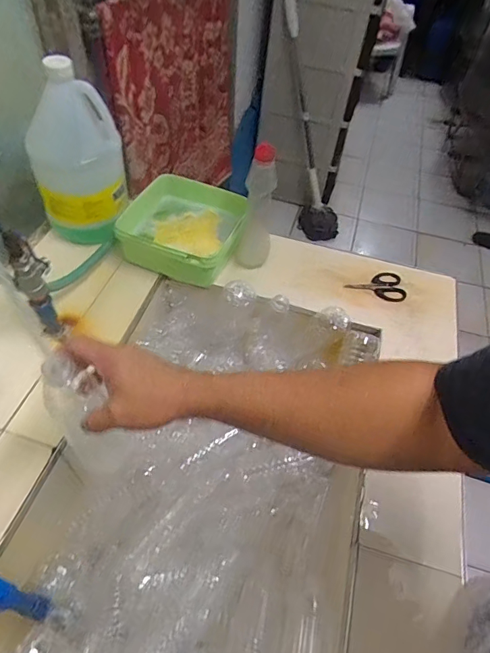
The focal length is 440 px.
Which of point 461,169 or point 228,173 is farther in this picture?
point 461,169

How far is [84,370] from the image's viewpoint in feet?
1.491

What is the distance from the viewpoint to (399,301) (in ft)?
2.576

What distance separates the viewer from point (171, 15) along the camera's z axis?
0.954 m

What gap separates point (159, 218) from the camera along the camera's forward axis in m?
0.810

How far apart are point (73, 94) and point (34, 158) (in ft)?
0.405

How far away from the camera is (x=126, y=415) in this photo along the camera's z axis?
39.7 cm

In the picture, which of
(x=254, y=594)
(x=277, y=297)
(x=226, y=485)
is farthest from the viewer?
(x=277, y=297)

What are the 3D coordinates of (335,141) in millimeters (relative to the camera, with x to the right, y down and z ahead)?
(395, -807, 1918)

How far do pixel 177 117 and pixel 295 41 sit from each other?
29.77 inches

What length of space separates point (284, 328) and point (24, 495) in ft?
1.424

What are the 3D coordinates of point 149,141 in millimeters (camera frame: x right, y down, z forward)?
(-219, -426, 1012)

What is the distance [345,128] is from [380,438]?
5.944ft

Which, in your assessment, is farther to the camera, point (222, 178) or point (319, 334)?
point (222, 178)

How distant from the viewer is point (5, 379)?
0.636 m

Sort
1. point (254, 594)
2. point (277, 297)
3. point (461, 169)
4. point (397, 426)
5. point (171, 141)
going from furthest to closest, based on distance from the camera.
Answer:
point (461, 169) → point (171, 141) → point (277, 297) → point (254, 594) → point (397, 426)

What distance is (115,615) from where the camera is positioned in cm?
52.6

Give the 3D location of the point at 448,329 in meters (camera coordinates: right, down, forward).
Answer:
(0.349, 0.005, 0.756)

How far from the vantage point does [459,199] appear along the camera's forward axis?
2.300m

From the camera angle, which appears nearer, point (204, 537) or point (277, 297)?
point (204, 537)

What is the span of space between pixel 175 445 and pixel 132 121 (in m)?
0.664

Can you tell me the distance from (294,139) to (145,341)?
1385 millimetres

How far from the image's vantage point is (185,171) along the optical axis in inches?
50.37
